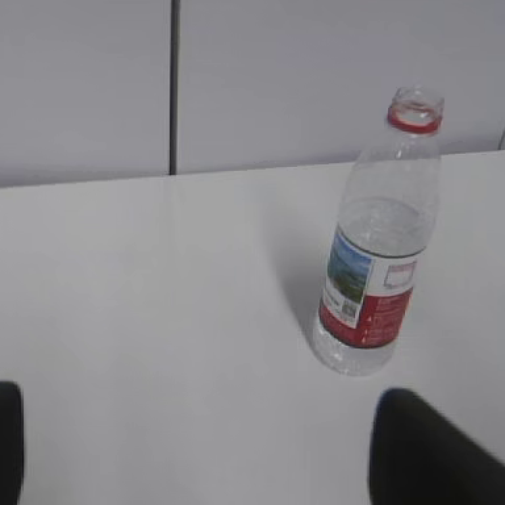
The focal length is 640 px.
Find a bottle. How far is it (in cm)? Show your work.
Location: (389, 203)
Edges: (339, 217), (427, 244)
Size in the image = √((427 − 339)² + (244 − 217)²) = 92 px
Actual size ≈ 5.8 cm
Depth = focal length × actual size ÷ size in the image = 640 × 5.8 ÷ 92 = 40.3 cm
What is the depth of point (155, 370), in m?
0.489
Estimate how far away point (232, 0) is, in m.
0.596
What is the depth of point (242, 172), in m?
0.701
